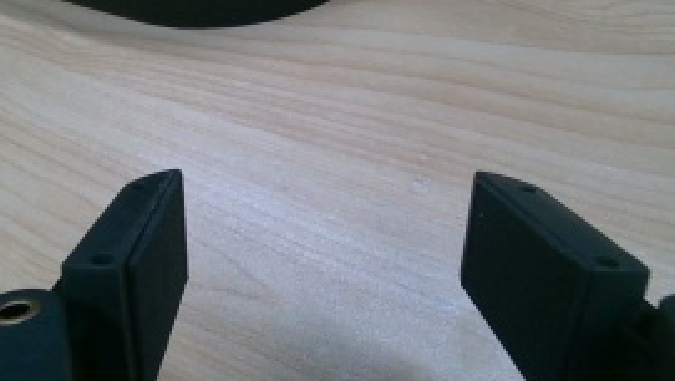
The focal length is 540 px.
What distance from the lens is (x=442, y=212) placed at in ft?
0.501

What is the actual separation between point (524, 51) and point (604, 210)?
64 millimetres

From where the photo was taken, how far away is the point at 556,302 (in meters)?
0.078

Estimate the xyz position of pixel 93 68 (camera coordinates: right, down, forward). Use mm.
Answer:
(-85, -43, 180)

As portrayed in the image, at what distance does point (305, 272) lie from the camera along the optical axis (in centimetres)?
14.1

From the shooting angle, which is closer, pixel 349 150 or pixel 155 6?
pixel 349 150

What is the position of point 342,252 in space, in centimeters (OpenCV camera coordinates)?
(0.1, 1.6, 14.5)

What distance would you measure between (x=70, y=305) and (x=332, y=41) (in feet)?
0.482

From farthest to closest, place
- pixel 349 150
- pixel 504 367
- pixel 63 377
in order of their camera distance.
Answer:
1. pixel 349 150
2. pixel 504 367
3. pixel 63 377

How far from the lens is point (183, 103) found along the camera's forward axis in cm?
17.3

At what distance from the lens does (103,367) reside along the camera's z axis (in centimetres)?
6.6

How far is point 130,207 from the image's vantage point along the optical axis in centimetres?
8.0

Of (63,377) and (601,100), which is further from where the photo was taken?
(601,100)

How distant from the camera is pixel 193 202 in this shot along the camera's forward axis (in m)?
0.152

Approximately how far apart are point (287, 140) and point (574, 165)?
0.083 metres

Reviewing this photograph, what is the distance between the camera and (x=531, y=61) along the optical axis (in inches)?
7.40

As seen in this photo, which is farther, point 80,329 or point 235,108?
point 235,108

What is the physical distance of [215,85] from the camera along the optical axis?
178 millimetres

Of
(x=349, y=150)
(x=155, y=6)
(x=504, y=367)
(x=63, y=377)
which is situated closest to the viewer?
(x=63, y=377)

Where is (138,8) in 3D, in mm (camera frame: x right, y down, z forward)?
(-72, -66, 190)

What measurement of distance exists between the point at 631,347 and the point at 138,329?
0.063 m

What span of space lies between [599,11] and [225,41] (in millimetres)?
134

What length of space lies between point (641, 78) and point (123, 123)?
0.167 meters
